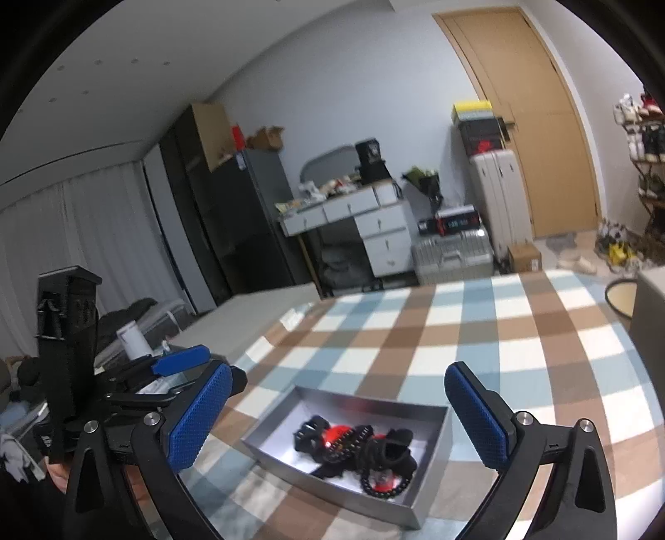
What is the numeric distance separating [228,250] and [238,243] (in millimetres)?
264

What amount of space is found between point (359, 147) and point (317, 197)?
0.485 metres

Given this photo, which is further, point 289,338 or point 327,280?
point 327,280

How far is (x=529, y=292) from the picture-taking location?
1.231 feet

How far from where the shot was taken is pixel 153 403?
0.110 m

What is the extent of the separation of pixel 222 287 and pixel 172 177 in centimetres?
144.7

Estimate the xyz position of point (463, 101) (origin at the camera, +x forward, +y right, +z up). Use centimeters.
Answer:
(140.4, 94.8, 143.5)

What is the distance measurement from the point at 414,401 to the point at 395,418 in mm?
69

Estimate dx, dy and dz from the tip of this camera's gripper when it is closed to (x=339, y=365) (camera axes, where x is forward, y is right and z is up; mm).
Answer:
(274, -2, -89)

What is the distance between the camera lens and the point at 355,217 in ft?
5.586

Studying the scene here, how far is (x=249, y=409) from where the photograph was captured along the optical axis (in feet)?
1.172

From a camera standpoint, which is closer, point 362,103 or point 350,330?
point 350,330

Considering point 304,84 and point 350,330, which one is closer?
point 350,330

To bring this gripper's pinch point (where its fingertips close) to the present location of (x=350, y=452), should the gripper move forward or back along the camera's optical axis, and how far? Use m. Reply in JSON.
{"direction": "forward", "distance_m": 0.058}

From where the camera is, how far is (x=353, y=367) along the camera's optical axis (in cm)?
38.6

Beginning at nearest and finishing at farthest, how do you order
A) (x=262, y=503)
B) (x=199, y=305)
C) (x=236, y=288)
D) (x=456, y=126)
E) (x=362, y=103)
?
1. (x=262, y=503)
2. (x=456, y=126)
3. (x=362, y=103)
4. (x=236, y=288)
5. (x=199, y=305)

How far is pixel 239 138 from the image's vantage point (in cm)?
201.5

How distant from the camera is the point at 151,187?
8.015ft

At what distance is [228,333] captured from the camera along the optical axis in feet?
1.918

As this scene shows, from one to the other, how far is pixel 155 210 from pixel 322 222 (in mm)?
2421

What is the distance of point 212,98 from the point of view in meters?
2.118

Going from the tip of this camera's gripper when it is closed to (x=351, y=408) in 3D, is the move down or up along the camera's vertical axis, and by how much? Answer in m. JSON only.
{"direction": "down", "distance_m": 0.087}

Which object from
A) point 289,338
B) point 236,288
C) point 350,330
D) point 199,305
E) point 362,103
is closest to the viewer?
point 350,330

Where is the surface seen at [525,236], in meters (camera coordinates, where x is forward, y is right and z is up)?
(1.256, 1.140, 0.319)

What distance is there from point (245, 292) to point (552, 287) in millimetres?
2556

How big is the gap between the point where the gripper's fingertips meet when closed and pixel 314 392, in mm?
164

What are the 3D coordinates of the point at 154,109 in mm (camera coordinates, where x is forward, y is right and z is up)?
(1620, -1912, 1848)
